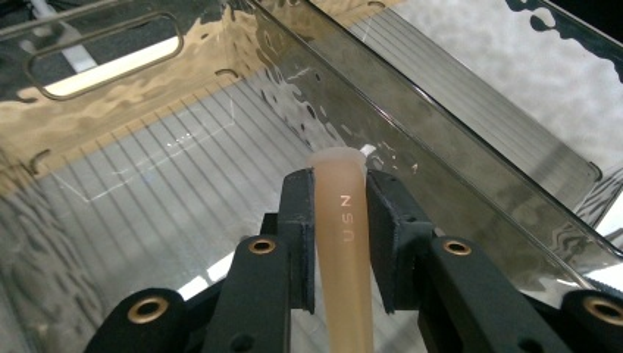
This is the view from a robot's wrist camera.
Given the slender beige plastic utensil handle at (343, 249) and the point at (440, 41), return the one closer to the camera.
the slender beige plastic utensil handle at (343, 249)

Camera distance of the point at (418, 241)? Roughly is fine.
7cm

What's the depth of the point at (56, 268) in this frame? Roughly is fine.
17cm

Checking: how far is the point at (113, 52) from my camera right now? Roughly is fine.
19cm

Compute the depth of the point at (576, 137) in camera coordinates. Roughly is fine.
25cm

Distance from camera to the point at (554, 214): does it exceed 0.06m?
yes

